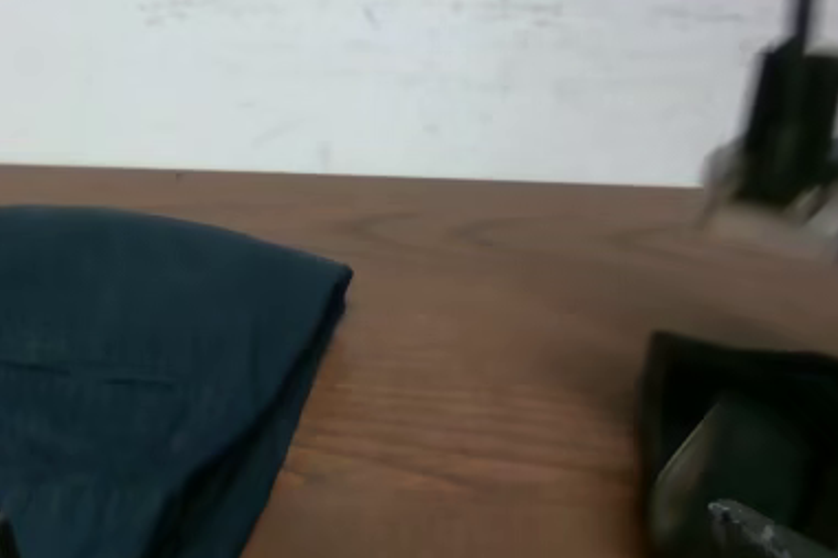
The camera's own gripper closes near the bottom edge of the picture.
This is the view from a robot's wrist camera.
### Straight-line distance, gripper fingertips to the navy garment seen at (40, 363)? Reply in plain English.
approx 26.2cm

